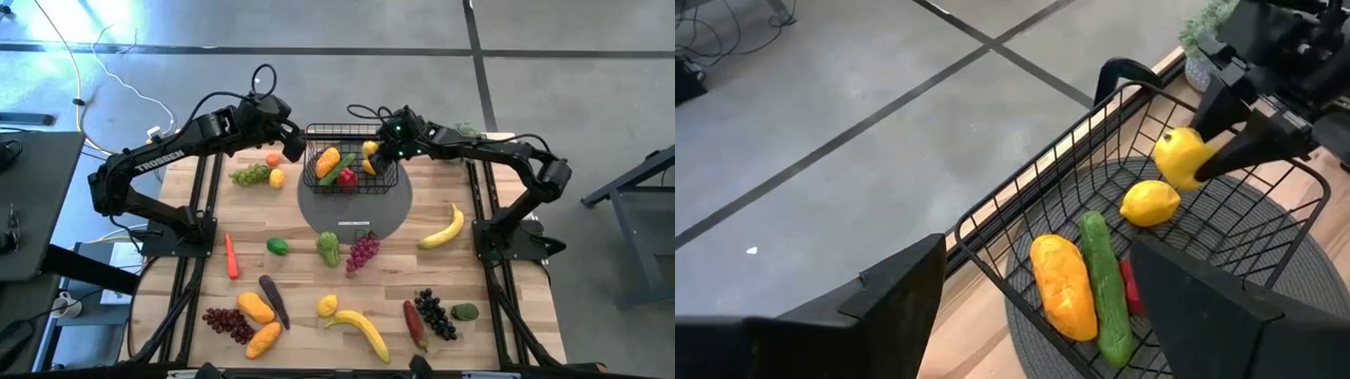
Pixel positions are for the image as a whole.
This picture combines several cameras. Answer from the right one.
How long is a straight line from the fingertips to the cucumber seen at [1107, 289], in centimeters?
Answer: 26.7
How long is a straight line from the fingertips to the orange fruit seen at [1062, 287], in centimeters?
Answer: 24.3
